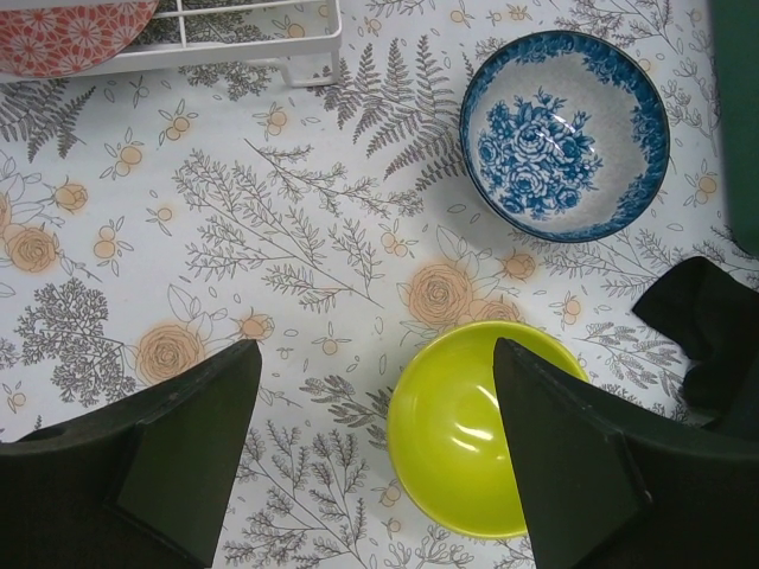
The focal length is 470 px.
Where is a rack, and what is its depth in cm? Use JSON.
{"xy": [269, 52], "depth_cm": 24.8}
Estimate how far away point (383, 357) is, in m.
0.293
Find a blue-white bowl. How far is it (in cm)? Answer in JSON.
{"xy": [565, 129], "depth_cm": 29.6}
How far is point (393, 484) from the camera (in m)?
0.289
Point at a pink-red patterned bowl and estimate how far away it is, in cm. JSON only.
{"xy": [45, 42], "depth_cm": 21.5}
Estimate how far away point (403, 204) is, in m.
0.300
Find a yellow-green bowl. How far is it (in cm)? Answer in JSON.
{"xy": [446, 439], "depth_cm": 27.1}
